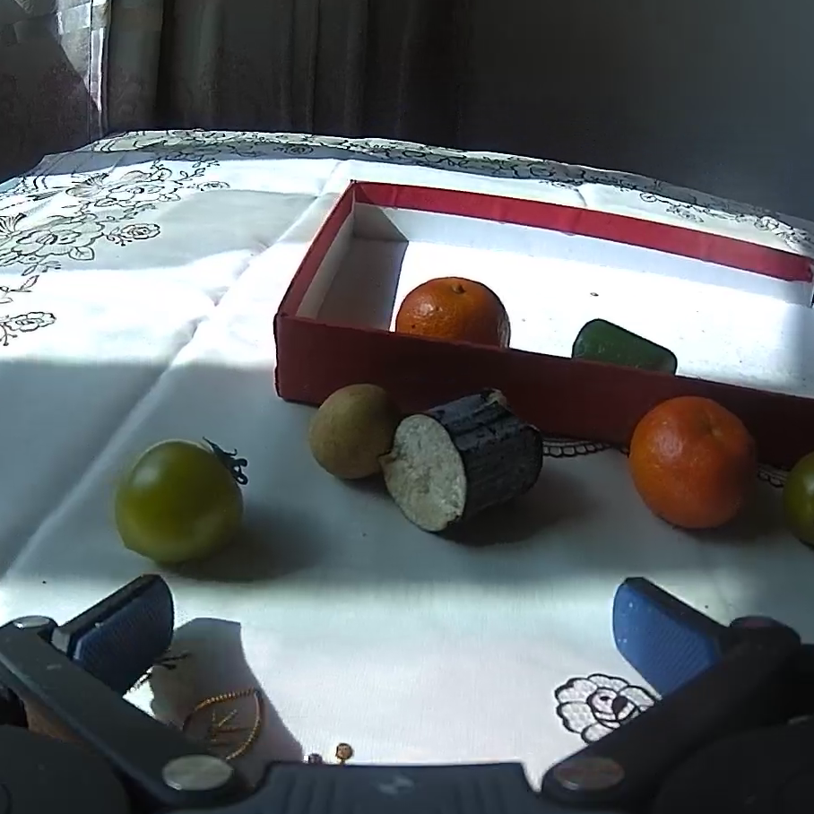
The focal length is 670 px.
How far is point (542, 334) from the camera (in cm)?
30.2
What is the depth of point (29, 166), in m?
0.68
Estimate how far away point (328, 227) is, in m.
0.31
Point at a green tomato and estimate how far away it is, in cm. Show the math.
Location: (180, 501)
Endpoints: (178, 441), (178, 563)
Apparent size = 563 - 441 = 122 px
True size ≈ 3.2 cm
Distance from the camera = focal length × true size / apparent size = 670 × 3.2 / 122 = 17.6 cm
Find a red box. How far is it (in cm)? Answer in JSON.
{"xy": [693, 282], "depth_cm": 37.9}
